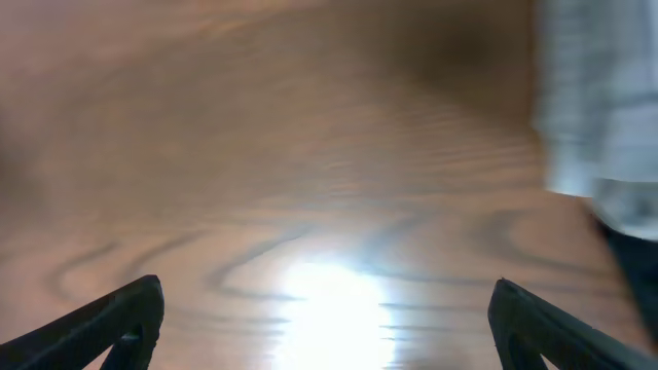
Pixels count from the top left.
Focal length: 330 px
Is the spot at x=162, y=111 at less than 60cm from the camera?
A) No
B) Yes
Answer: B)
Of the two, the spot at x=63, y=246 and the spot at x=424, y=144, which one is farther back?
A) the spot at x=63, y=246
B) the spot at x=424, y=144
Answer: A)
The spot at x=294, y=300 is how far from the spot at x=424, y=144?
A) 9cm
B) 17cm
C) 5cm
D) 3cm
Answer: B)
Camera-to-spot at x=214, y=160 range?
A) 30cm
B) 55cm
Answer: A)
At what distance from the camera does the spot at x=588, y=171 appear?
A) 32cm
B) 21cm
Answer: B)
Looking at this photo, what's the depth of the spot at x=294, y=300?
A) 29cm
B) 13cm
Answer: A)
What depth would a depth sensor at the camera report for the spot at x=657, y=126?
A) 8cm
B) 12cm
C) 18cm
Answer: C)
